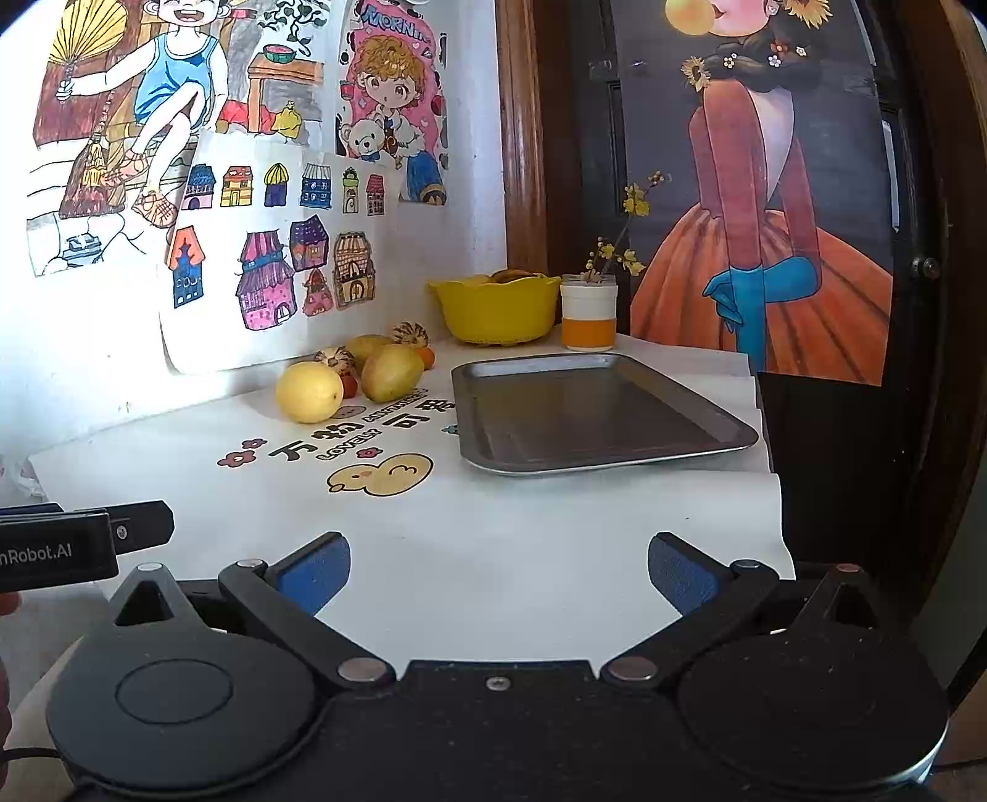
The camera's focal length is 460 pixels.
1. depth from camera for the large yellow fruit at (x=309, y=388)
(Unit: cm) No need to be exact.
around 37 cm
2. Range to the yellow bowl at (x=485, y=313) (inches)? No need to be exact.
around 25 in
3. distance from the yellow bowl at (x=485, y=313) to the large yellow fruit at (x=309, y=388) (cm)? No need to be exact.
around 33 cm
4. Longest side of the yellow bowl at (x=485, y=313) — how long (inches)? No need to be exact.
around 7 in
